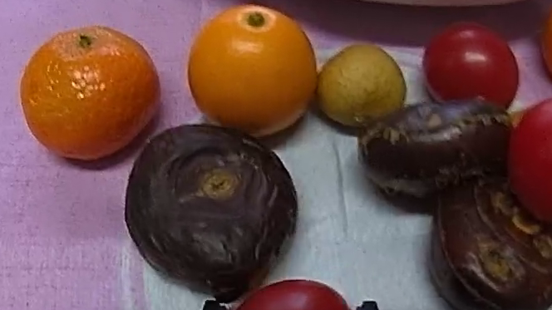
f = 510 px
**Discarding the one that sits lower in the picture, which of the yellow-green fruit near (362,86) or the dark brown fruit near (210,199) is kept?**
the yellow-green fruit

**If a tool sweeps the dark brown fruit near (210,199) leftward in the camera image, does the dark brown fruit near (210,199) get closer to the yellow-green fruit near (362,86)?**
no

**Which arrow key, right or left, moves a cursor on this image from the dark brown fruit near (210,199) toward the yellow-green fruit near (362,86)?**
right

